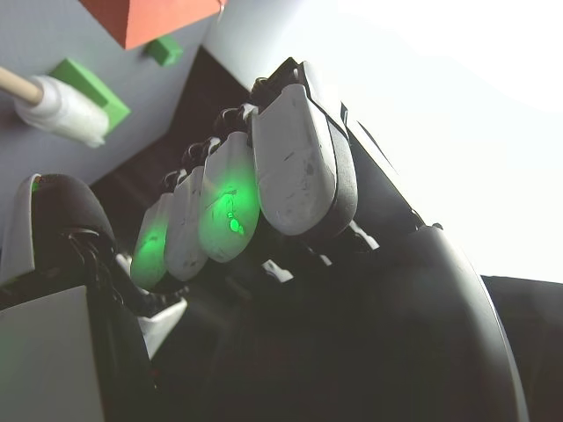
viewer distance to the spot at pixel (x=85, y=175)	59.5 cm.
the spot at pixel (x=471, y=69) depth from viewpoint	49.5 cm.
range to the spot at pixel (x=530, y=76)	46.8 cm.
